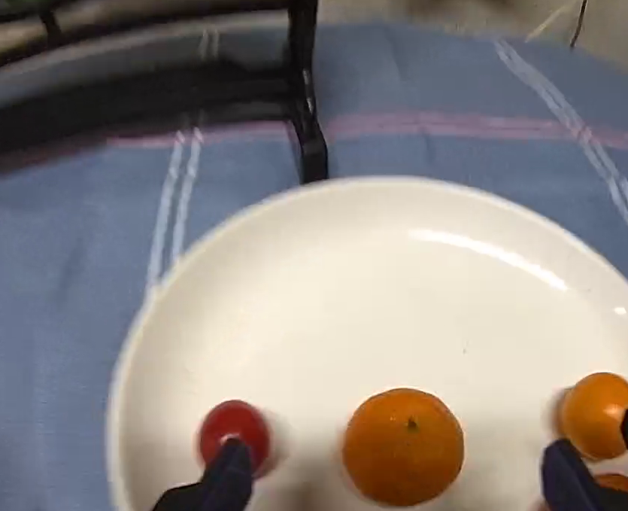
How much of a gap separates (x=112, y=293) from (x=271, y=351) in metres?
0.10

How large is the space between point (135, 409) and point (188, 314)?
4.9 centimetres

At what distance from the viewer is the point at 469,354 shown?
0.20 m

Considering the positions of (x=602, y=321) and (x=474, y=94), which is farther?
(x=474, y=94)

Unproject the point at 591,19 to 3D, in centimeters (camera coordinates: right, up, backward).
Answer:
(61.2, 59.1, -84.7)

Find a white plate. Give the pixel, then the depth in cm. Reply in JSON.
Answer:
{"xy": [395, 264], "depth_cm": 23.1}

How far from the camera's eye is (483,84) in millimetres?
374

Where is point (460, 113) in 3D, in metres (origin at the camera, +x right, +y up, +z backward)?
(0.111, 0.115, -0.340)

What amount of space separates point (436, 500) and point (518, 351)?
84 mm

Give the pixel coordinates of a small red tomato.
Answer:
(238, 429)

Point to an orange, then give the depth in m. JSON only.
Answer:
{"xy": [404, 445], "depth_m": 0.141}

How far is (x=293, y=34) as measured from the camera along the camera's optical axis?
28.3 centimetres

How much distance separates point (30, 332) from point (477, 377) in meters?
0.23

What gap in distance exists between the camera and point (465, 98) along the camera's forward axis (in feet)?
1.16

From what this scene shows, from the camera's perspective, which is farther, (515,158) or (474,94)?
(474,94)

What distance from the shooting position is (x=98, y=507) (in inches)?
6.16

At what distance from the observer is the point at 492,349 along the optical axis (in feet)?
0.67

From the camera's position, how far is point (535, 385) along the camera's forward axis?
0.19 meters

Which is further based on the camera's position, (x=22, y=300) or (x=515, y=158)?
(x=515, y=158)

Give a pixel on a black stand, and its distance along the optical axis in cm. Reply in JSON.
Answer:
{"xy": [305, 69], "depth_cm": 28.9}

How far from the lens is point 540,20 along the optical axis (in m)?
0.87
